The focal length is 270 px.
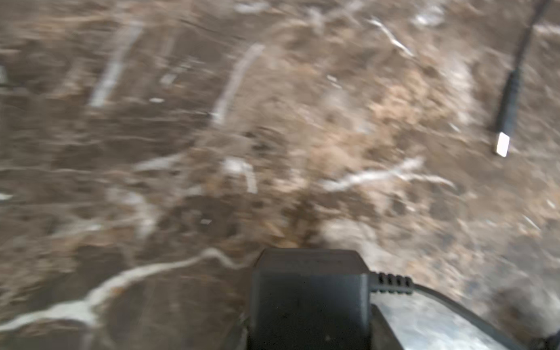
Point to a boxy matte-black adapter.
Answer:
(307, 285)

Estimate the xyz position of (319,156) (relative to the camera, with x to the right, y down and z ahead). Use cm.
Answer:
(1.9, -0.8, 12.2)

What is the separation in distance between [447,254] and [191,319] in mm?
113

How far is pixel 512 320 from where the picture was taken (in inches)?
4.38

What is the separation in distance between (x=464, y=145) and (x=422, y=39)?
5.3cm

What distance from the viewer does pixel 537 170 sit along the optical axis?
11.7 centimetres

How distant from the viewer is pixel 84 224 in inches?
4.85

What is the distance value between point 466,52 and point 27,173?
207 millimetres

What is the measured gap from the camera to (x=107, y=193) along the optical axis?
12.4 centimetres

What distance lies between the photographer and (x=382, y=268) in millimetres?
116

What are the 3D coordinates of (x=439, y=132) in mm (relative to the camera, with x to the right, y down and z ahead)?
(76, -19, 121)

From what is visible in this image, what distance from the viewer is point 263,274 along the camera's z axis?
3.22 inches

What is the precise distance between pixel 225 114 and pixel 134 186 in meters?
0.05

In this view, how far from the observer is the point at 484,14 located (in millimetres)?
126

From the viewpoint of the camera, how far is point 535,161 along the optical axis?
11.8 cm

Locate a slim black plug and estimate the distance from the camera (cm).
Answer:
(503, 141), 11.7 cm
